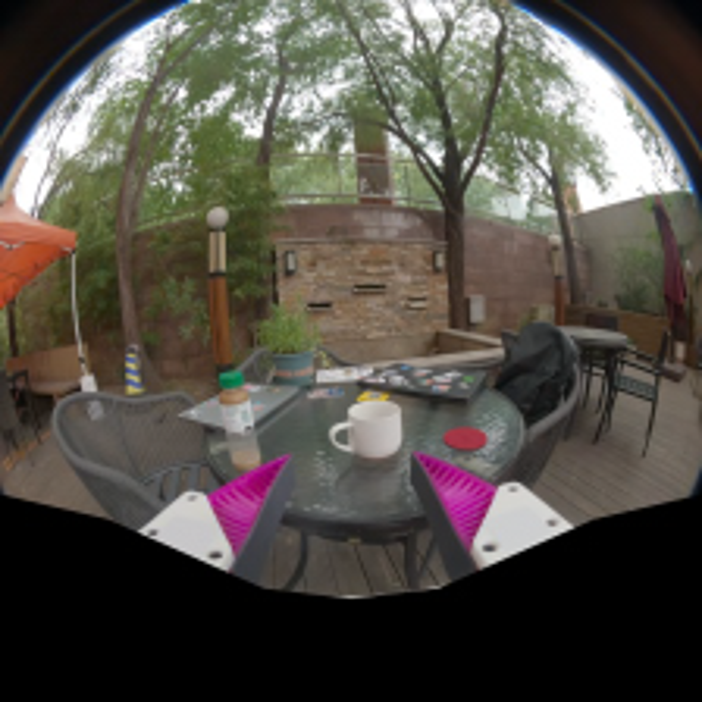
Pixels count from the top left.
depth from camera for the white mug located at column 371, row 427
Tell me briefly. Maybe 422 mm.
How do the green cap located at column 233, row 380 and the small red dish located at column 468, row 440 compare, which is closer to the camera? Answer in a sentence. The green cap is nearer.
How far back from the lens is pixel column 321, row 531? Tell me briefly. About 305 mm.
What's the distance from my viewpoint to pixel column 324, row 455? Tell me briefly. Approximately 464 mm.
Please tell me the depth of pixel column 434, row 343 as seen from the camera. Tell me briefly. Somewhere near 4242 mm.
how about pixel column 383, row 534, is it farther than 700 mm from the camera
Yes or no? No.
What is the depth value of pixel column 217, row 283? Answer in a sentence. Pixel column 217, row 283 sits about 2250 mm away.
